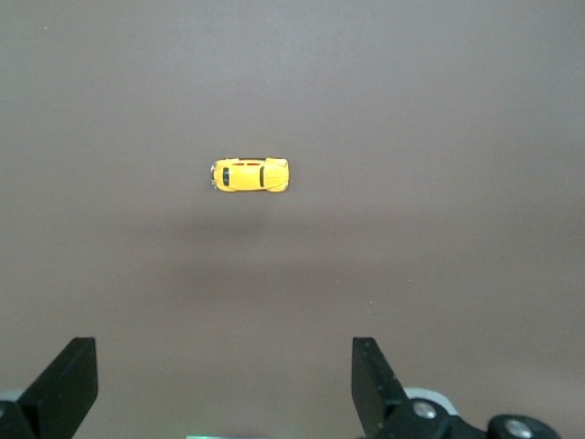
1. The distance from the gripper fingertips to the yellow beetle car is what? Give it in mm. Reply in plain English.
roughly 445 millimetres
